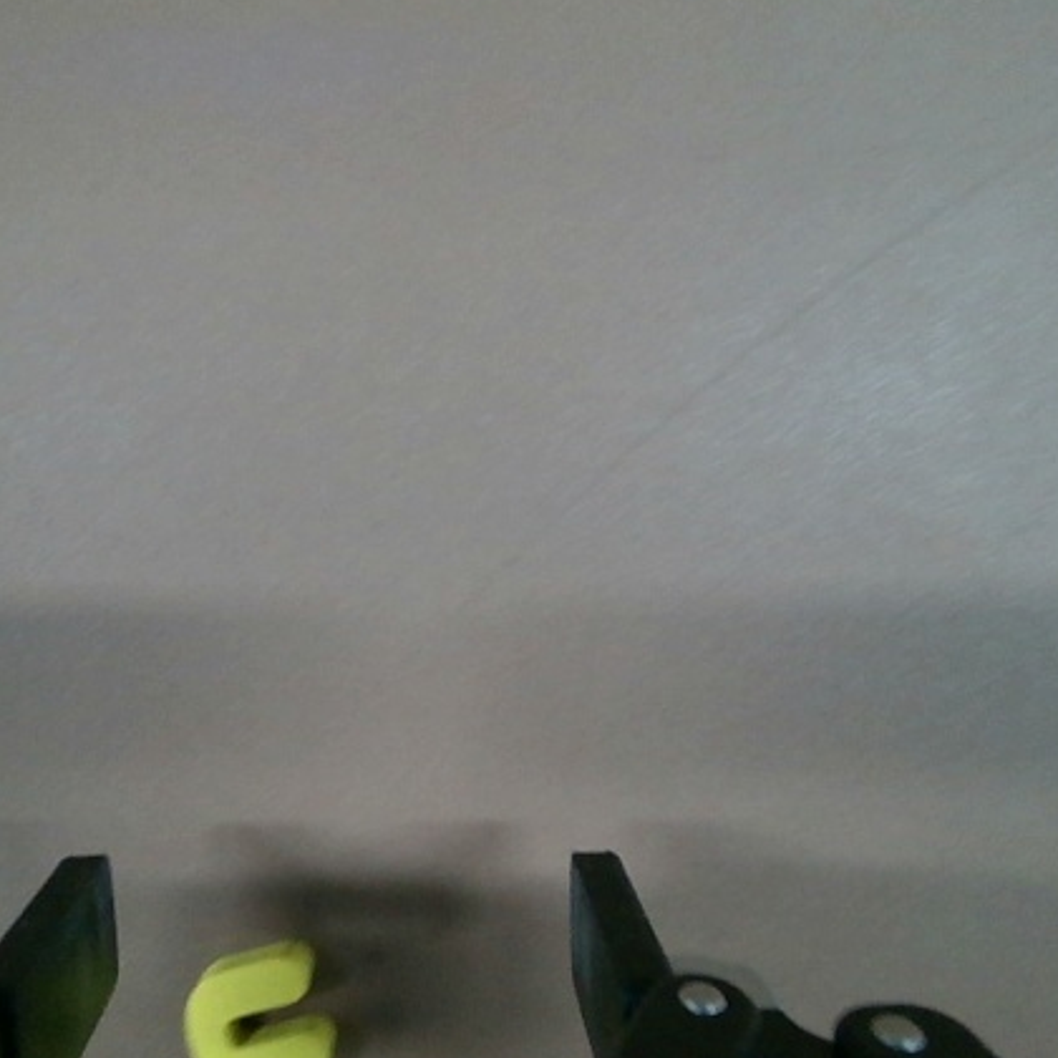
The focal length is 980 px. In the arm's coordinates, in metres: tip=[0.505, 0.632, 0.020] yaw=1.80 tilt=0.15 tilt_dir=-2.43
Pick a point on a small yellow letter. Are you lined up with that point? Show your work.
Small yellow letter: pixel (212, 1034)
Where the gripper would land: (357, 839)
Gap right in the picture ≈ -0.025 m
Gap up in the picture ≈ -0.033 m
Picture right, in the arm's axes = (cos(yaw), sin(yaw)) = (cos(1.80), sin(1.80)) = (-0.227, 0.974)
Picture up, in the arm's axes = (-sin(yaw), cos(yaw)) = (-0.974, -0.227)
Move = gap right × picture right + gap up × picture up = -0.025 × (-0.227, 0.974) + (-0.033) × (-0.974, -0.227) = (0.038, -0.017) m
Goal = tip + move = (0.505, 0.632) + (0.038, -0.017) = (0.543, 0.615) m
Distance to move = √(0.038² + (-0.017)²) = 0.042 m
Lined up (within 0.02 m)? 0.042 ≥ 0.02, so no
